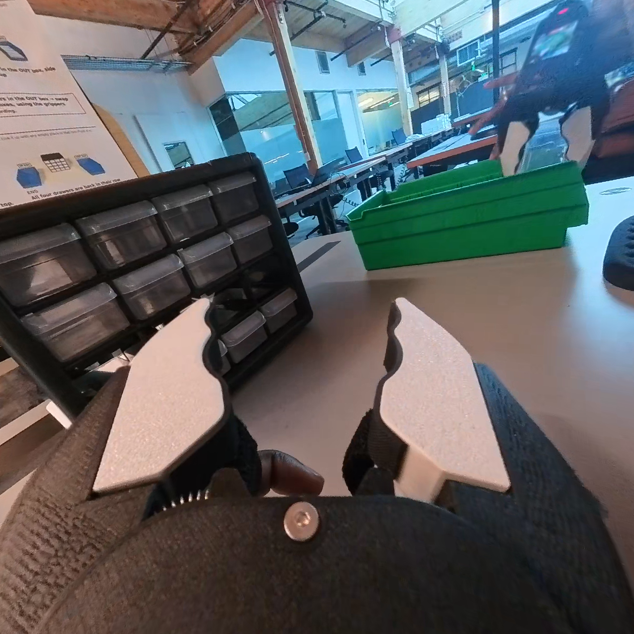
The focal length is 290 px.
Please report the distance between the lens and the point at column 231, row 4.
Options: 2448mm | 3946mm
3946mm
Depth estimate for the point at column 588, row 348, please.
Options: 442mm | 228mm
228mm
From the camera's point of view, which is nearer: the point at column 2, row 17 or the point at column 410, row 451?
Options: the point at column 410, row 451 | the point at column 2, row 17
the point at column 410, row 451
